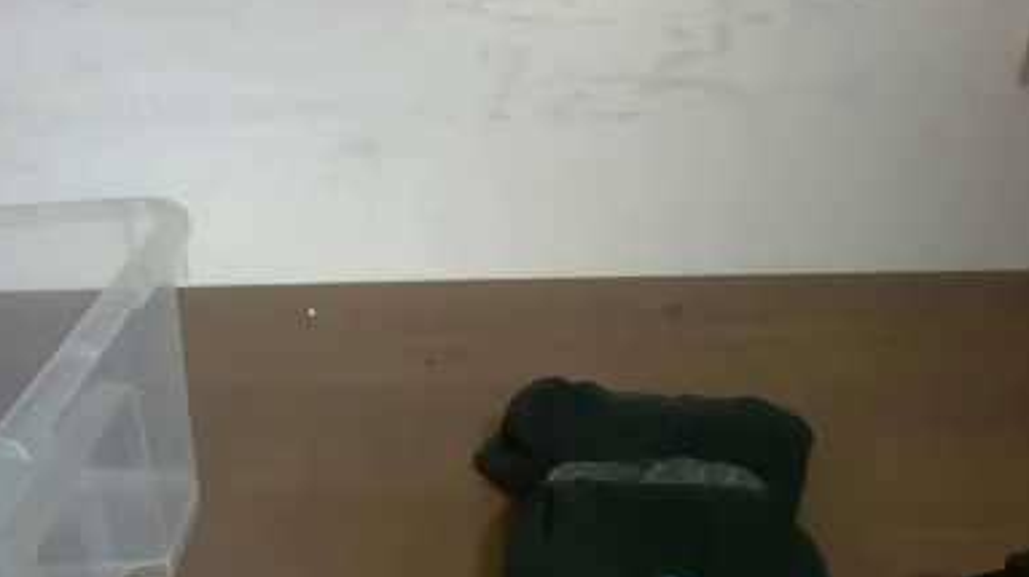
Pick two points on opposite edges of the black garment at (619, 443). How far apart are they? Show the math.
True size ≈ 14.0 cm
Endpoints: (497, 434), (808, 458)
Size in the image = √((808 − 497)² + (458 − 434)²) = 312 px
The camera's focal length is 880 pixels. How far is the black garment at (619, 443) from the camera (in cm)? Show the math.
Distance from the camera = focal length × true size / size in the image = 880 × 14.0 / 312 = 39.5 cm
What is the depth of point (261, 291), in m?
0.62
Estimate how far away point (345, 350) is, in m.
0.54
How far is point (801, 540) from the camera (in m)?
0.32
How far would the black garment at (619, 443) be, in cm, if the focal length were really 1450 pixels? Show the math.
Distance from the camera = focal length × true size / size in the image = 1450 × 14.0 / 312 = 65.1 cm
